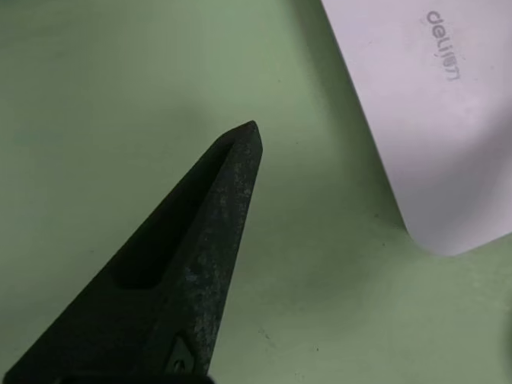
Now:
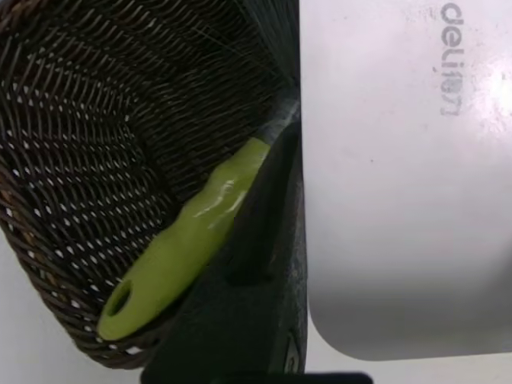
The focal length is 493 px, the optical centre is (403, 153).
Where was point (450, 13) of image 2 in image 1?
moved
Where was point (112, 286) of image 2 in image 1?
out of view
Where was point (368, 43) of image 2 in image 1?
moved
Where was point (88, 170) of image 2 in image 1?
out of view
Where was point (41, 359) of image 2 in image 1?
out of view
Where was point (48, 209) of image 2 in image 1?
out of view
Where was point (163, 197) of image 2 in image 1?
out of view
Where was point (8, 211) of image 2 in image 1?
out of view
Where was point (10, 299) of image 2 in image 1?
out of view
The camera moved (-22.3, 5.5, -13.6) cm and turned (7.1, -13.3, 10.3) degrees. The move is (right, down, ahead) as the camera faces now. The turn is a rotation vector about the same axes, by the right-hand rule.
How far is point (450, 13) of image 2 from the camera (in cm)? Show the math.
Match in image 1: it moved, so can't triangulate
Depth by eye ≈ 11.2 cm
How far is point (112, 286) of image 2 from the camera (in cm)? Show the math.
Match in image 1: out of view, so can't triangulate
Depth by eye ≈ 25.2 cm
